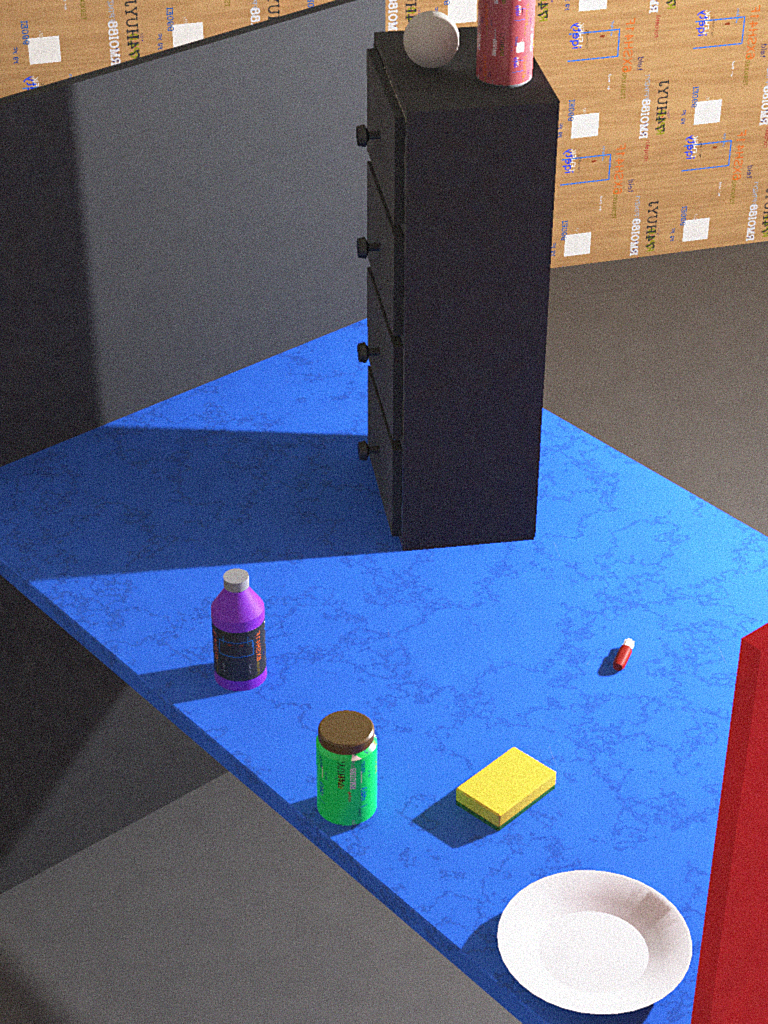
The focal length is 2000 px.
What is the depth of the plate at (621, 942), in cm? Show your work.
Physical size ≈ 19.7 cm
Opposite edges: (498, 942), (691, 942)
Size in pixels = 691 - 498 = 193 px
Distance = focal length × physical size / size in pixels = 2000 × 19.7 / 193 = 204.1 cm
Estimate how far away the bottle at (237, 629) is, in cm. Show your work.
Physical size ≈ 6.1 cm
Opposite edges: (212, 630), (264, 628)
Size in pixels = √((264 - 212)² + (630 - 628)²) = 52 px
Distance = focal length × physical size / size in pixels = 2000 × 6.1 / 52 = 234.6 cm
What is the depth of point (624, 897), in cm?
210.7
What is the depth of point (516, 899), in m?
2.093
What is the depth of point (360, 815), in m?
2.203
